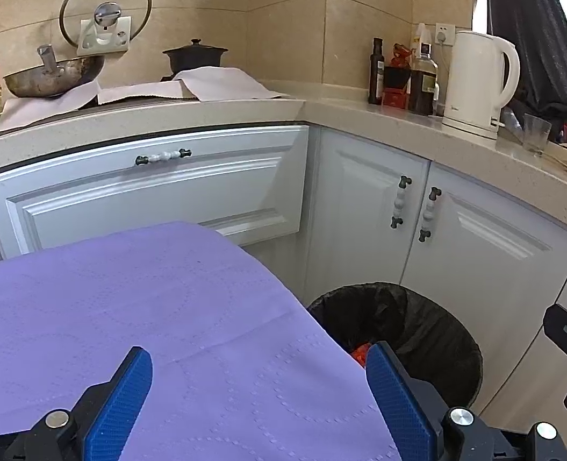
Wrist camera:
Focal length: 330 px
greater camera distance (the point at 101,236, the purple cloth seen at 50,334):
the point at 101,236
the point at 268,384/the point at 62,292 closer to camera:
the point at 268,384
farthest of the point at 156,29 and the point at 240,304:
the point at 156,29
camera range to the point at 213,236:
0.491 meters
